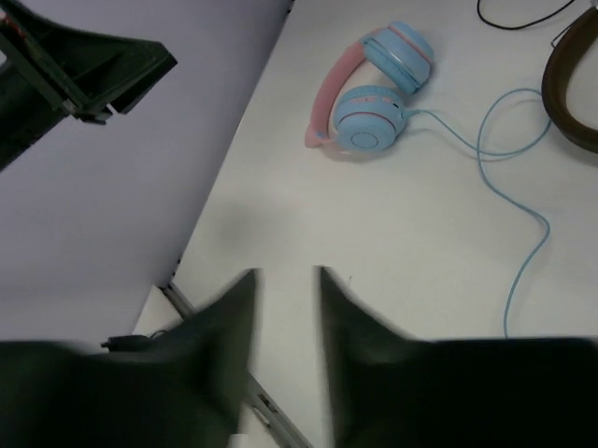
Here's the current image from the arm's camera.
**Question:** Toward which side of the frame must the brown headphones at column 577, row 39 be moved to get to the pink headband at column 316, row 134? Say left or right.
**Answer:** Left

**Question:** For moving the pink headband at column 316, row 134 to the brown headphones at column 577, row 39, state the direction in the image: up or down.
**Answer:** Up

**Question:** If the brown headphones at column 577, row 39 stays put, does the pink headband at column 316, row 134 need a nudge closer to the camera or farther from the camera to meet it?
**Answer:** Closer

